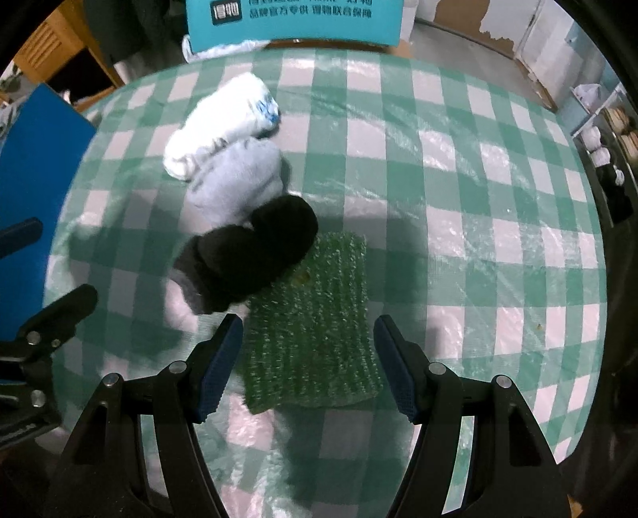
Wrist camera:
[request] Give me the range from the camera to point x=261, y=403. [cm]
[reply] About 12.0 cm from the camera.
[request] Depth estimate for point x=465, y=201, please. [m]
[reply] About 0.154 m.
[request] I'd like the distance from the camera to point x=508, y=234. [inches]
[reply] Looks like 5.7 in.
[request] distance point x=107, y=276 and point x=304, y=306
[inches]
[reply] Straight line: 6.4 in.
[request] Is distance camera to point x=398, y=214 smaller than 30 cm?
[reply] yes
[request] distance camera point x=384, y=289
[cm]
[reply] Somewhere near 14.8 cm.
